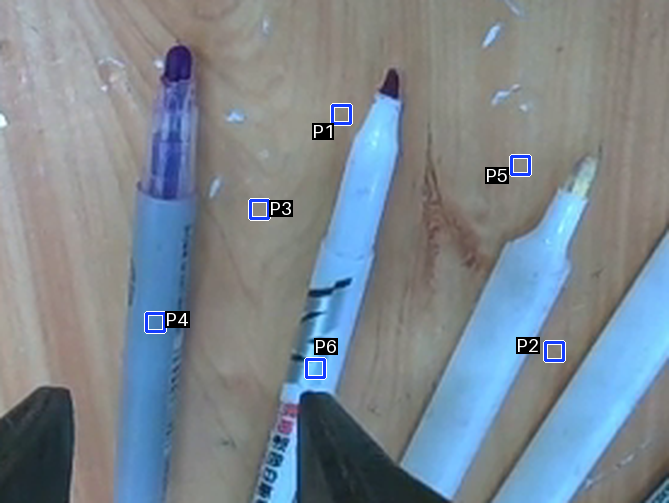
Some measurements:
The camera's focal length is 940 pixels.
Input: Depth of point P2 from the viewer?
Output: 193 mm
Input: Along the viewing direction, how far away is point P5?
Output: 174 mm
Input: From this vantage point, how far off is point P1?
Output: 168 mm
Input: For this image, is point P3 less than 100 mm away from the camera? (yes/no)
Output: No
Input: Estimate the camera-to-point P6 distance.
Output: 180 mm
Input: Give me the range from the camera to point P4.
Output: 175 mm
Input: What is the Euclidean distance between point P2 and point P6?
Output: 49 mm
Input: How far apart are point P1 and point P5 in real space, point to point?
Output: 34 mm
